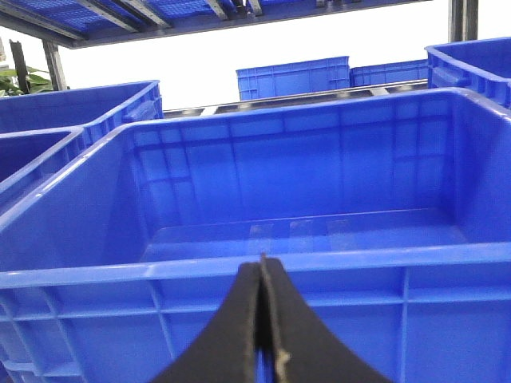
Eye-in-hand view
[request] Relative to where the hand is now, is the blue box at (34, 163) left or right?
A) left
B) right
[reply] A
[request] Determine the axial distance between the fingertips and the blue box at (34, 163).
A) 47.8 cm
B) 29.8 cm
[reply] B
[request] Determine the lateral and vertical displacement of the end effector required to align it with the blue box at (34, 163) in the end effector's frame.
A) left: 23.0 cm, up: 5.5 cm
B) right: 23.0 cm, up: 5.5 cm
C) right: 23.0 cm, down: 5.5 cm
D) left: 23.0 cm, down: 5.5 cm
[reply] D
